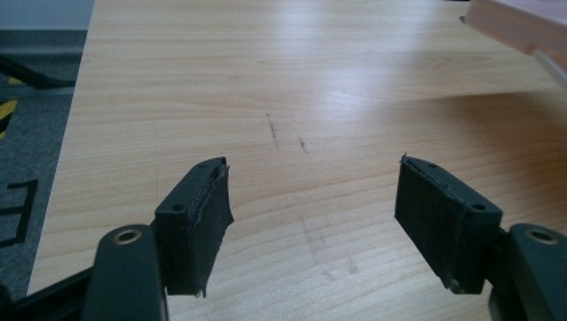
- does the camera sit more than 3 centimeters from pixel (478,277)
Return a boolean.
- True
- distance from camera to pixel (183,173)?
- Roughly 20.4 centimeters.
- Which has the larger depth value, pixel (195,55) or pixel (34,146)?
- Pixel (34,146).
- how far away is pixel (112,155) from the camera in this shot
- Roughly 20.5 centimeters.
- Which would the camera see as farther away: pixel (551,221) or pixel (273,298)?
- Pixel (551,221).
- Measure the straight-line distance from pixel (195,55) to pixel (112,155).
- Roughly 14.2 centimeters.
- From pixel (478,277), how far is pixel (183,173)?
- Roughly 17.8 centimeters.
